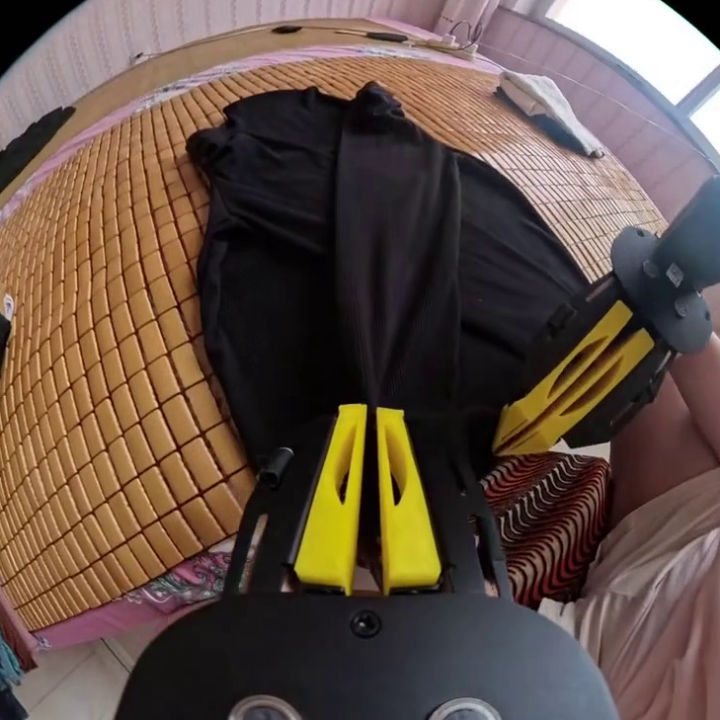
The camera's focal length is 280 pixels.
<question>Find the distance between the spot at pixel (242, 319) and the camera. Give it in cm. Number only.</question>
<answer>23.8</answer>
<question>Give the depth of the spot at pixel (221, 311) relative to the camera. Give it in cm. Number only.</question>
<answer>23.9</answer>
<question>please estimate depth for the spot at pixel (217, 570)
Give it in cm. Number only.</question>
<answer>18.6</answer>
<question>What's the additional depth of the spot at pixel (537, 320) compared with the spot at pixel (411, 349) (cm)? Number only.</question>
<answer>3.9</answer>
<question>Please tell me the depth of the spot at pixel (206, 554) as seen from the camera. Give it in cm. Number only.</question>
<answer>18.4</answer>
